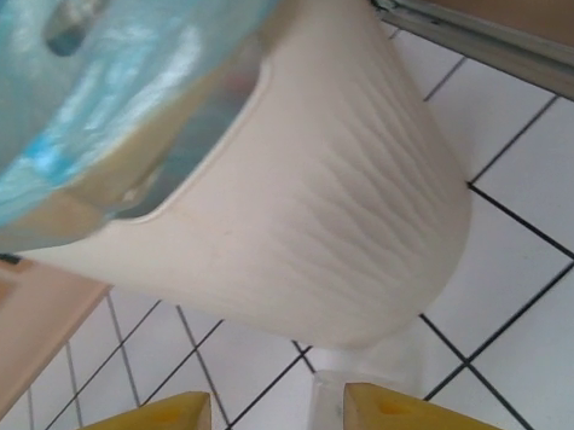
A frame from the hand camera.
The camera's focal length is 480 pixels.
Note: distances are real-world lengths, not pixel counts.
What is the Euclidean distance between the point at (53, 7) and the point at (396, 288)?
31.5 cm
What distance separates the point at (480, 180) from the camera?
38.8 cm
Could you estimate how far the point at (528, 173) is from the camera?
36.7 cm
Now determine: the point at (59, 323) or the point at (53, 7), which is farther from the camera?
the point at (59, 323)
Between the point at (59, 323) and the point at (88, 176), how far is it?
62.0 cm
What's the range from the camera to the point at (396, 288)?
32.5 cm
